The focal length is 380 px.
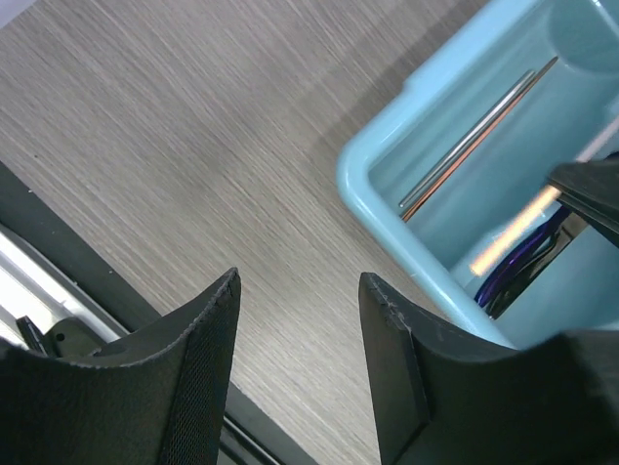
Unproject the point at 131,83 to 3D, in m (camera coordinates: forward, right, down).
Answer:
(0.305, -0.143, -0.119)

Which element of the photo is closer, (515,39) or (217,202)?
(217,202)

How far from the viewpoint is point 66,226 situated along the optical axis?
0.992 ft

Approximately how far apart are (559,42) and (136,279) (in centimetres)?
42.7

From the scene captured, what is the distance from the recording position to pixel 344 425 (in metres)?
0.34

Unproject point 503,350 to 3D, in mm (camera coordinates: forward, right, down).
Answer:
(78, 40, 24)

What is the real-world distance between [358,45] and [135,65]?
0.19 meters

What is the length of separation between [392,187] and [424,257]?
0.10m

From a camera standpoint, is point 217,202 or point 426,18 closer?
point 217,202

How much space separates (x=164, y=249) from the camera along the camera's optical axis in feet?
1.02

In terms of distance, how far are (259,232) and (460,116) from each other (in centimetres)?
20.7

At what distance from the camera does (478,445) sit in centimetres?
5.7

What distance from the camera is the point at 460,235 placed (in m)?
0.34

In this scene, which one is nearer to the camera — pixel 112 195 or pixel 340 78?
pixel 112 195

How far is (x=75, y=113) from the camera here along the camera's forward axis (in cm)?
30.0

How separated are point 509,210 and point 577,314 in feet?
0.36

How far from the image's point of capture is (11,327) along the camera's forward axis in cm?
29.2

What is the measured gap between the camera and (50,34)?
296mm

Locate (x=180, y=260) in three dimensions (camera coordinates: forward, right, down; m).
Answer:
(0.314, -0.106, 0.023)

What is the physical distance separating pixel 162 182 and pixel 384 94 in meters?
0.20

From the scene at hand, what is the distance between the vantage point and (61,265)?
306 millimetres
